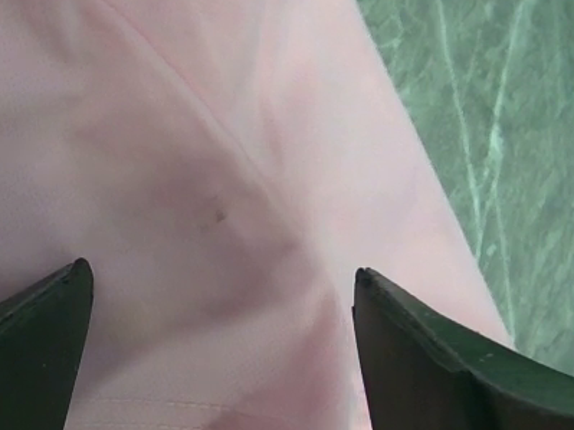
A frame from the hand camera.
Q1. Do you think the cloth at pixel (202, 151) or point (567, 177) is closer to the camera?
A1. the cloth at pixel (202, 151)

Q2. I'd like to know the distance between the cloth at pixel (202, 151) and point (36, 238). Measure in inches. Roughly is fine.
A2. about 2 inches

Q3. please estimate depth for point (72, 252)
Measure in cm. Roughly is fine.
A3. about 15 centimetres

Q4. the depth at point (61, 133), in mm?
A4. about 141 millimetres

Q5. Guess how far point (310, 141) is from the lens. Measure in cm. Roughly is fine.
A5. about 19 centimetres

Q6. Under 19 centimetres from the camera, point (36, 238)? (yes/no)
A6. yes

